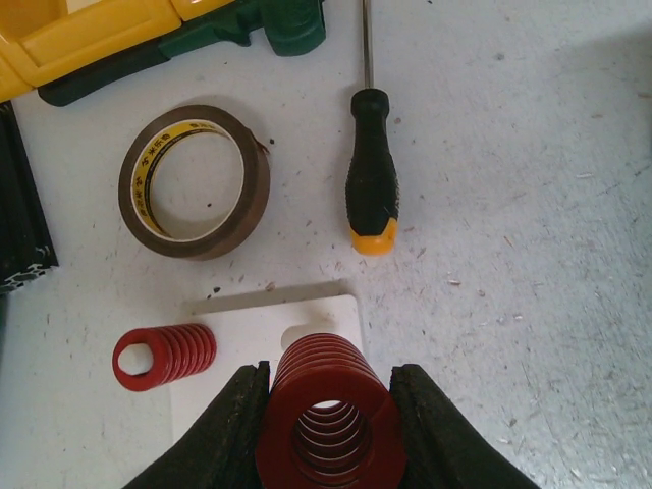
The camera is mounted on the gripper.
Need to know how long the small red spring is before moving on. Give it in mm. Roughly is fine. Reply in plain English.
Approximately 58 mm.
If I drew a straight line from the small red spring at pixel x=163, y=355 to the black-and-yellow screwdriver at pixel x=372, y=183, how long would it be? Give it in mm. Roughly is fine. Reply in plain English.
135 mm
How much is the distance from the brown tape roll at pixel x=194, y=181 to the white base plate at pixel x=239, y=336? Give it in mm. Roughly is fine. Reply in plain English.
Around 111 mm.
